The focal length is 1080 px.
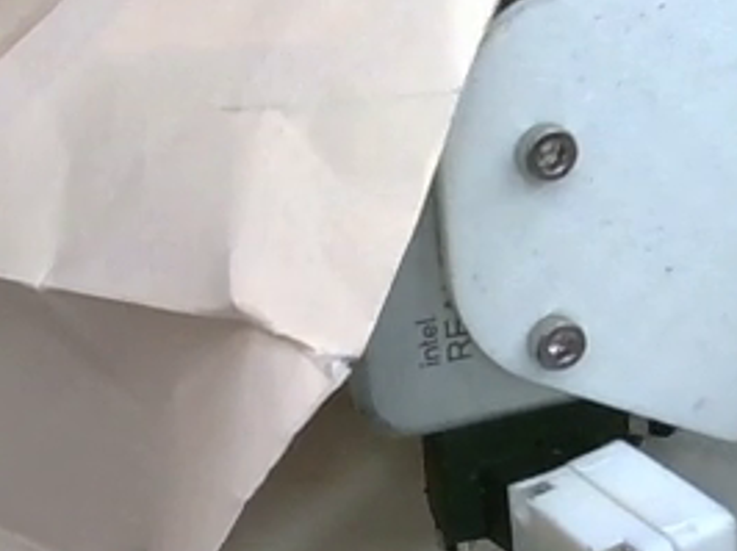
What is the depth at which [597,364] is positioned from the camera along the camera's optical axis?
0.11 metres

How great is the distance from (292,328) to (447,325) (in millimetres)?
19

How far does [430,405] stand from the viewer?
112 millimetres

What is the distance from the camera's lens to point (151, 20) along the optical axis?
13.0 centimetres

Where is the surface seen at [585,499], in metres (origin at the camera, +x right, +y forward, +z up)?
(0.022, 0.114, -0.023)

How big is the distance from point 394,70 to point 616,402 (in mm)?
40

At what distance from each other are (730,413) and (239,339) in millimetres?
52

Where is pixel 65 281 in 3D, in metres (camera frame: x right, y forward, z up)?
(-0.034, 0.119, 0.000)

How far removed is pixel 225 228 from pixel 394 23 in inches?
0.97

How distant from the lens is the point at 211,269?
0.10 m

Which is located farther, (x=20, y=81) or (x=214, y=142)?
(x=20, y=81)

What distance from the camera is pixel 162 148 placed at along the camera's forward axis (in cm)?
11.6

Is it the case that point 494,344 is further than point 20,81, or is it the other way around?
point 20,81

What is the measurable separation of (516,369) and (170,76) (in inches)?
1.94

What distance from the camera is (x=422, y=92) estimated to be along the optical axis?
102 millimetres

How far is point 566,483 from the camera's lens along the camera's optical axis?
116mm

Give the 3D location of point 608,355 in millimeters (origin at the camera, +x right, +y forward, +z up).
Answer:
(24, 112, -8)

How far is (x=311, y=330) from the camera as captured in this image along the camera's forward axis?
98 millimetres

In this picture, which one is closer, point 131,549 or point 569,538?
point 569,538

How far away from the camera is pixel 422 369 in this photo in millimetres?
111

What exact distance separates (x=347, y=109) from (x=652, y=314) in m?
0.04
